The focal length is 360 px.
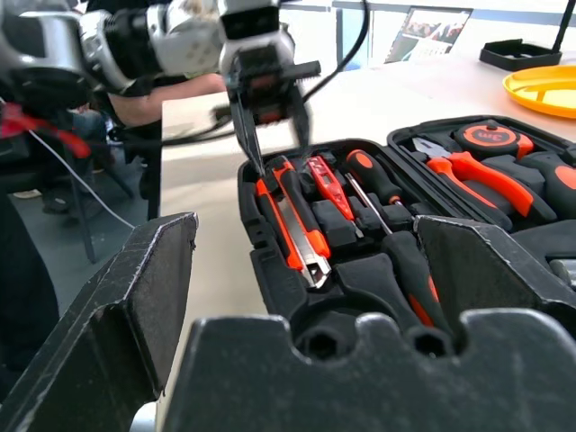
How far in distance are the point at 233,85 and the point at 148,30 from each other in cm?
11.2

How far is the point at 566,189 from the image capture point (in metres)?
0.266

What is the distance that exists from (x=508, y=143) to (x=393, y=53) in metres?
0.967

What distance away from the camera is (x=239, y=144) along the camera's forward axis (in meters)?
0.286

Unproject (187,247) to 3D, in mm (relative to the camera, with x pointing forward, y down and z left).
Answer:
(96, 9, 25)

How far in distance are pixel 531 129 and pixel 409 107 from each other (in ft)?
0.696

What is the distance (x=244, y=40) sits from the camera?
271mm

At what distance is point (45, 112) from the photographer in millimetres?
344

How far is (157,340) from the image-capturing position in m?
0.068

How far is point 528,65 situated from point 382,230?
1.910ft

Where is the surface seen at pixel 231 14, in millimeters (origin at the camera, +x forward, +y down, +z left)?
(250, -140, 35)

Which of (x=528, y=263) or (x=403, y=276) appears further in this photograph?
(x=403, y=276)

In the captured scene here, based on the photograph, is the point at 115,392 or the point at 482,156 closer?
the point at 115,392

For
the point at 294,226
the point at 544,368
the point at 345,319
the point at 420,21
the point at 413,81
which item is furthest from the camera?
the point at 420,21

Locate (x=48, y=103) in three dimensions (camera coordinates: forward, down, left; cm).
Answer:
(33.1, -10.4, 22.0)

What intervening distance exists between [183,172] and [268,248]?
218 mm

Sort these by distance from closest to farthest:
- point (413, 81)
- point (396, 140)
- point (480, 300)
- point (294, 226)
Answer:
point (480, 300), point (294, 226), point (396, 140), point (413, 81)

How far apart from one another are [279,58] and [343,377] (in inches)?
10.57

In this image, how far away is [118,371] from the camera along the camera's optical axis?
61mm

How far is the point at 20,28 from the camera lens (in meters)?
0.296

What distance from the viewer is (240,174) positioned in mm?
339

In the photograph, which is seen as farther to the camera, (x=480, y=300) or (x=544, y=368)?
(x=480, y=300)

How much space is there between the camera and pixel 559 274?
0.710ft
